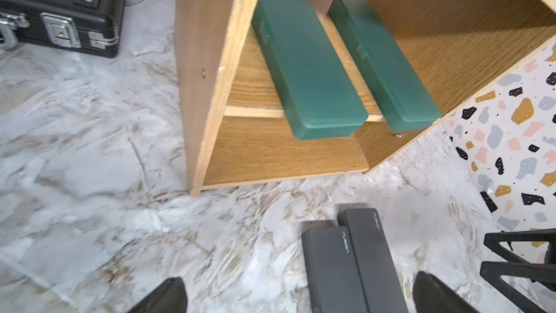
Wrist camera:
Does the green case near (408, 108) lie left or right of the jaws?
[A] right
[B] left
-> [A]
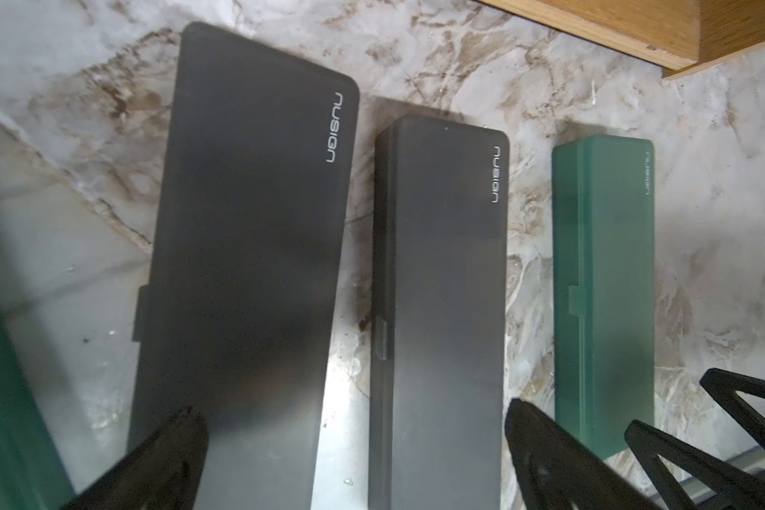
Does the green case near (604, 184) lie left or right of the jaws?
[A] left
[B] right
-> [B]
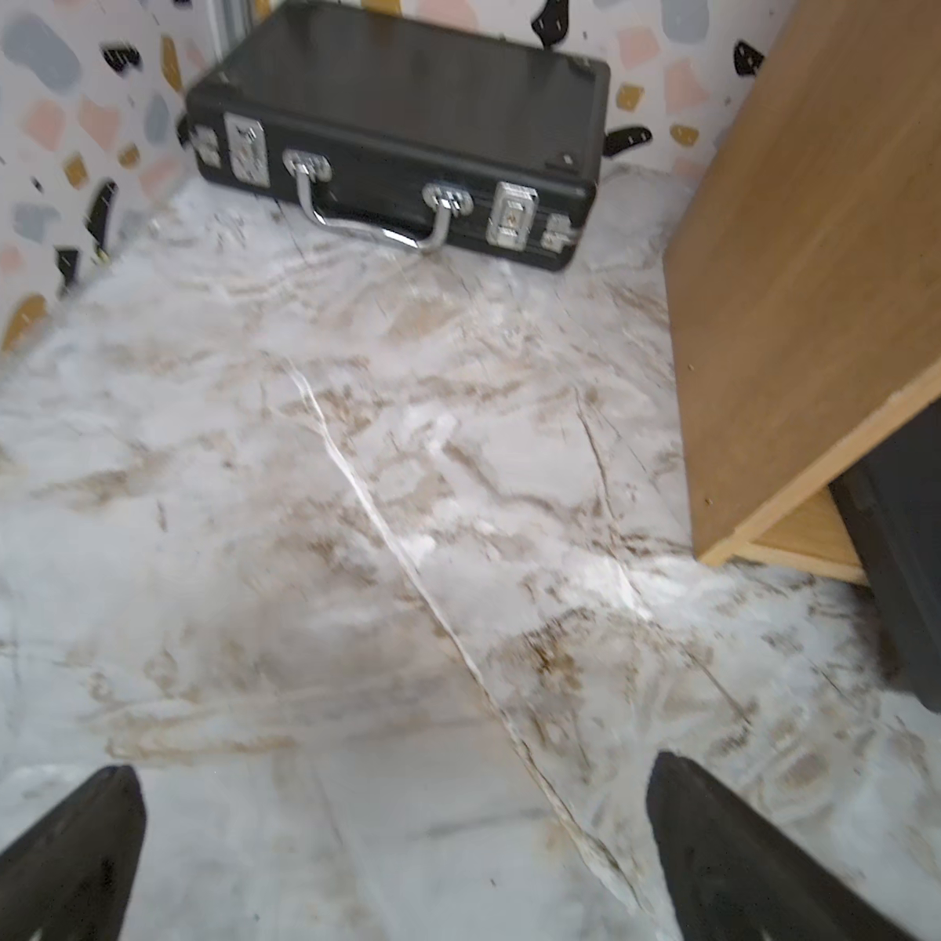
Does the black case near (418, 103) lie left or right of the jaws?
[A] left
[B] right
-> [B]
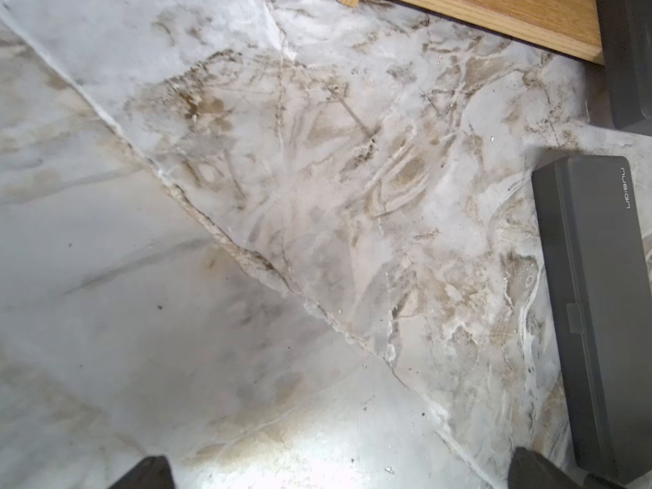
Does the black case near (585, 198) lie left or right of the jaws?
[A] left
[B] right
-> [B]
